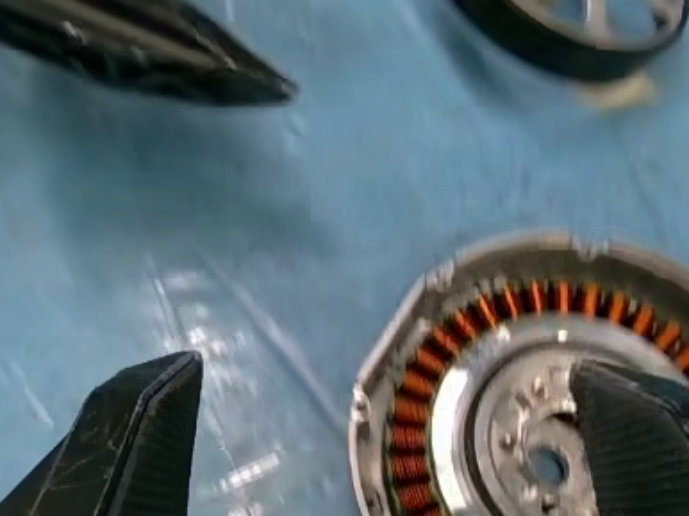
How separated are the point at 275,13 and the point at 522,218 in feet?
0.350

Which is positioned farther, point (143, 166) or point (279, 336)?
point (143, 166)

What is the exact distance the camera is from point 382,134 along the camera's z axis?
21.7cm

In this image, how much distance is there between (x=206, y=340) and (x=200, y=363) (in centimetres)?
8.4

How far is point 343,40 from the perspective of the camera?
9.24 inches

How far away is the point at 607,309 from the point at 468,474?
0.169 ft

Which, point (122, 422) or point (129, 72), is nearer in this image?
point (122, 422)

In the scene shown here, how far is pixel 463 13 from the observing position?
8.31 inches

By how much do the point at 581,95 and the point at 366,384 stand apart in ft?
0.421

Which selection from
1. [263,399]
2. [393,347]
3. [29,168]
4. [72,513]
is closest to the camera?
[72,513]

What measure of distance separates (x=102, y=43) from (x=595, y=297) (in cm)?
12.5

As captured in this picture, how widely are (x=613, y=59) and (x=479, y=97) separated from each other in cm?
3.9

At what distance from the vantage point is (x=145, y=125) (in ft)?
0.694

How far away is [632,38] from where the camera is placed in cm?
22.9

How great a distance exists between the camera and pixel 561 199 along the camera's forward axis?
209 mm

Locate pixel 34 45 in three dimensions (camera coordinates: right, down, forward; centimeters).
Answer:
(-7.3, -5.0, 16.5)

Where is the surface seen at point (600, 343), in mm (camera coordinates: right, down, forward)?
(57, 20, 159)

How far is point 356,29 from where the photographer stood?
0.237m

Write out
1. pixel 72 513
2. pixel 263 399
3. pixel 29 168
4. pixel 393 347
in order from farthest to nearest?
pixel 29 168 → pixel 263 399 → pixel 393 347 → pixel 72 513

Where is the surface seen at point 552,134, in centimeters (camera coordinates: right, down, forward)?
(6.3, -3.7, 22.0)

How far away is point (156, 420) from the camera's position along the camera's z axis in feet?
0.256

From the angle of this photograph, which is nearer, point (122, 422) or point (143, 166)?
point (122, 422)

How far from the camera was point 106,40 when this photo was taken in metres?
0.157
